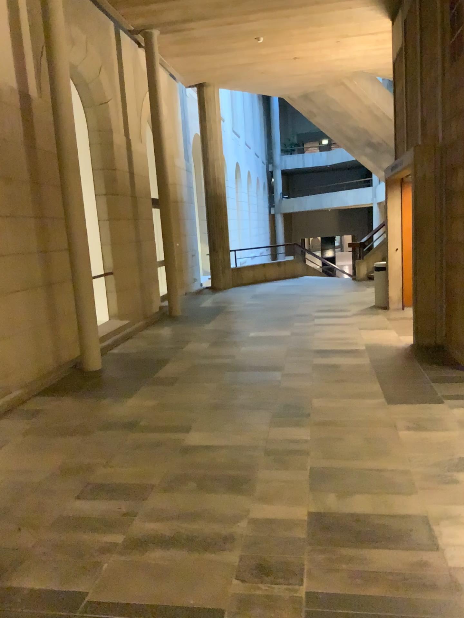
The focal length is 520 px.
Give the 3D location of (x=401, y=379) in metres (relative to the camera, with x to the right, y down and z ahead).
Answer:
(1.55, 0.70, 4.68)

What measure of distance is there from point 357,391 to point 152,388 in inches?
75.6

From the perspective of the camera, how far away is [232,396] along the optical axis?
15.1 ft

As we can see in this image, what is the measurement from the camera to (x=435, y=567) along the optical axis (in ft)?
7.25

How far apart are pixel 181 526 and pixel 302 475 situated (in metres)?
0.81

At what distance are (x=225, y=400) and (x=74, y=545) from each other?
211 centimetres

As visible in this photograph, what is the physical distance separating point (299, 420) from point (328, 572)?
173 cm

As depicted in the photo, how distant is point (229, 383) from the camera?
4938mm

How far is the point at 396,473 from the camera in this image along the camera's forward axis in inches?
119

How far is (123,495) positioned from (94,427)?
1193 mm

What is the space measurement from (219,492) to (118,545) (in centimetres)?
66

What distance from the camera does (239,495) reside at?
2.91 m

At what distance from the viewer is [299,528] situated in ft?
8.36

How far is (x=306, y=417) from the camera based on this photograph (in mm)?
3973

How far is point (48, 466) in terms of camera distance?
3457 mm

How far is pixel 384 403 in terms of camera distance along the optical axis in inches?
163

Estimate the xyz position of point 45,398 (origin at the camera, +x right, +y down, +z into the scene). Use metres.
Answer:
(-1.76, 0.92, 4.92)

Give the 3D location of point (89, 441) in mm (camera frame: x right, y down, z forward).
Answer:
(-1047, 1034, 3814)
